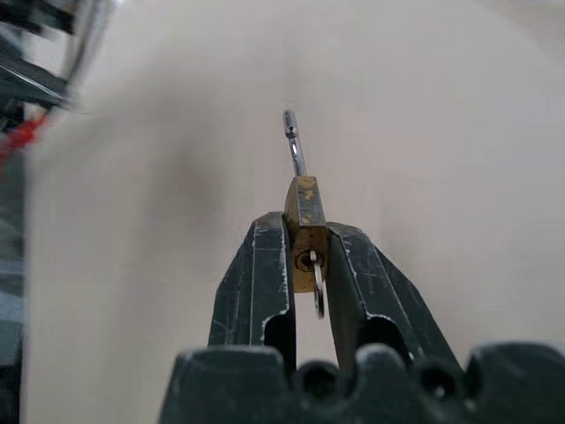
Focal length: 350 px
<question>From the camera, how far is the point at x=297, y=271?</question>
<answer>3.7 in</answer>
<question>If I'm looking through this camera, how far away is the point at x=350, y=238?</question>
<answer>3.2 in</answer>
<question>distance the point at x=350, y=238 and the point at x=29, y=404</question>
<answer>8.3 in</answer>
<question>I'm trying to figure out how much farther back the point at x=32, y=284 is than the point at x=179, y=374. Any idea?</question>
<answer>7.2 in</answer>
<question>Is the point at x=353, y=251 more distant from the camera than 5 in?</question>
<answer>no</answer>
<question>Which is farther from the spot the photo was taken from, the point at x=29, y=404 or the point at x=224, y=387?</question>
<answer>the point at x=29, y=404</answer>
